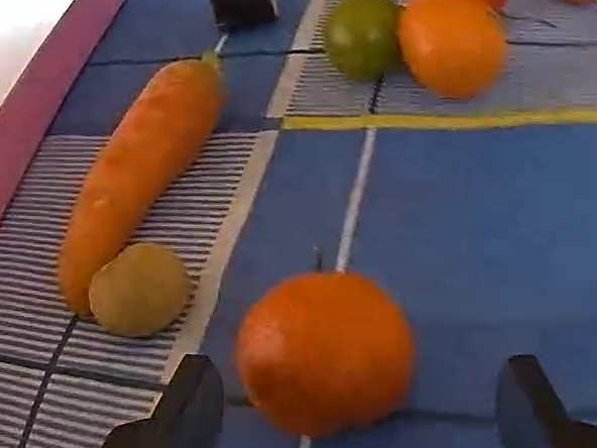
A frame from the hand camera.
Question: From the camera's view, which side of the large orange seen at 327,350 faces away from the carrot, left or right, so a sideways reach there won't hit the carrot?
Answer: right

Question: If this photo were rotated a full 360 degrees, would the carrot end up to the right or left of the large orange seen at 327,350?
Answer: left

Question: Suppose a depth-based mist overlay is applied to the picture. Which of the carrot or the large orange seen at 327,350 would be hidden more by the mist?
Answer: the carrot

